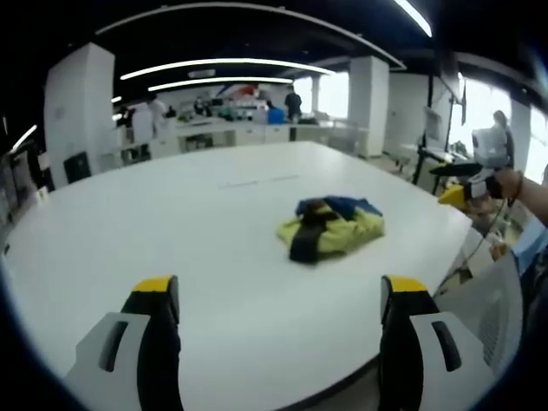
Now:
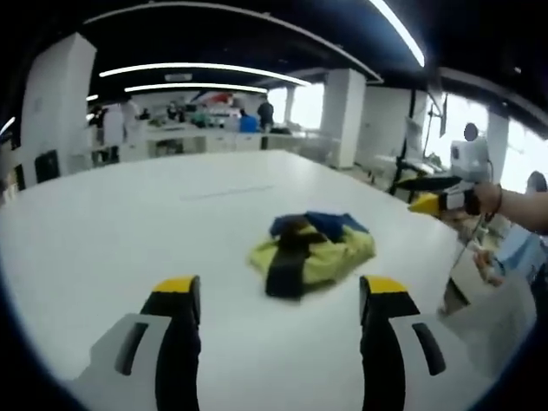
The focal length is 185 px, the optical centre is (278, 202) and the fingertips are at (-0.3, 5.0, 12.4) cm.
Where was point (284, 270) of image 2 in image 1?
[304, 241]
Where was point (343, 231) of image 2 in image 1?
[355, 212]
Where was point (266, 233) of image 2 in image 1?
[292, 213]
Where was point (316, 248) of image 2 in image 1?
[331, 224]
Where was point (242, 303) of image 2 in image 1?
[267, 269]
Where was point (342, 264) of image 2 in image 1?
[352, 239]
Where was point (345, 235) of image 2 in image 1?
[356, 215]
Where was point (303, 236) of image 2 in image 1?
[320, 214]
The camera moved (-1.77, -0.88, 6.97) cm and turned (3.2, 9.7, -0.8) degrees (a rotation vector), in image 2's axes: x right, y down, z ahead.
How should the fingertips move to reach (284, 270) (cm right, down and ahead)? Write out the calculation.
Same point in image 1: (304, 241)
Lens distortion: too large to triangulate
Depth ≈ 23.2 cm
Right of the camera ≈ 0.8 cm
Down from the camera ≈ 8.9 cm
From the fingertips = (right, down, depth) - fingertips = (0.8, 8.9, 23.2) - (-0.3, 5.0, 12.4) = (1.1, 3.9, 10.8) cm
Would the fingertips close on that exact spot? no
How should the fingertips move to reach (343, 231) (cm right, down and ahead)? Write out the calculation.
Same point in image 1: (355, 212)
Lens distortion: too large to triangulate
Depth ≈ 30.3 cm
Right of the camera ≈ 11.3 cm
Down from the camera ≈ 5.2 cm
From the fingertips = (right, down, depth) - fingertips = (11.3, 5.2, 30.3) - (-0.3, 5.0, 12.4) = (11.6, 0.2, 17.9) cm
Would the fingertips close on that exact spot? no
